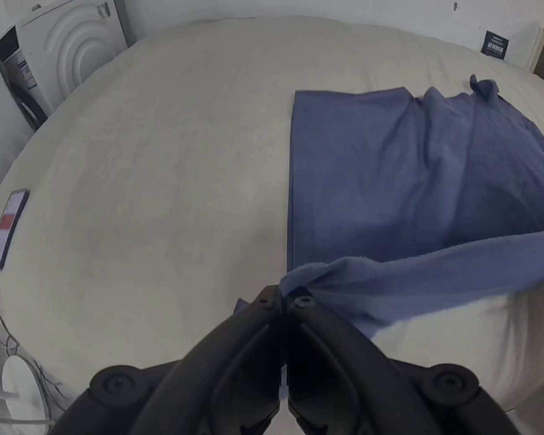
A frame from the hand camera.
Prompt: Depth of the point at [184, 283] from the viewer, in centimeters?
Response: Roughly 22.1 centimeters from the viewpoint.

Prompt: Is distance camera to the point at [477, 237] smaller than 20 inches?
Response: yes

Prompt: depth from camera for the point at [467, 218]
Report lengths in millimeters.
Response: Roughly 223 millimeters from the viewpoint.

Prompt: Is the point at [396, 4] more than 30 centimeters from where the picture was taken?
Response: yes

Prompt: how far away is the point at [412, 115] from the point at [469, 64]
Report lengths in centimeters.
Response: ~57.0 centimeters

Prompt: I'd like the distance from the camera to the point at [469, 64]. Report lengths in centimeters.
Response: 48.7 centimeters.

